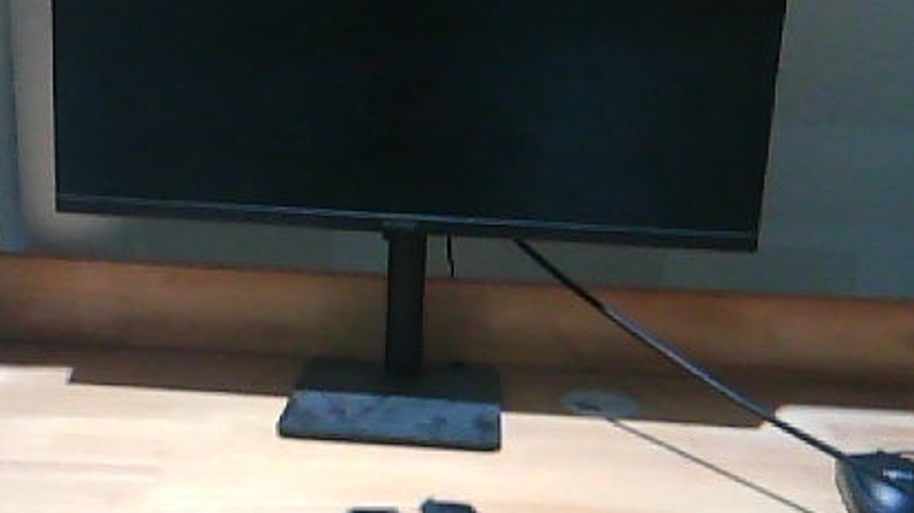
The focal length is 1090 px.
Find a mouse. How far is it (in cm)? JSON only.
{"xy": [893, 481], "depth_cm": 72.5}
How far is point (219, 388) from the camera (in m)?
0.913
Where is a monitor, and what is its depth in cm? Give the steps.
Position in the image: (423, 27)
Edge pixels: (53, 134), (769, 134)
Size in the image = 769 − 53 = 716 px
Actual size ≈ 54.6 cm
Distance from the camera = focal length × actual size ÷ size in the image = 1090 × 54.6 ÷ 716 = 83.1 cm
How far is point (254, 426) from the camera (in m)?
0.837
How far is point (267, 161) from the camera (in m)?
0.861
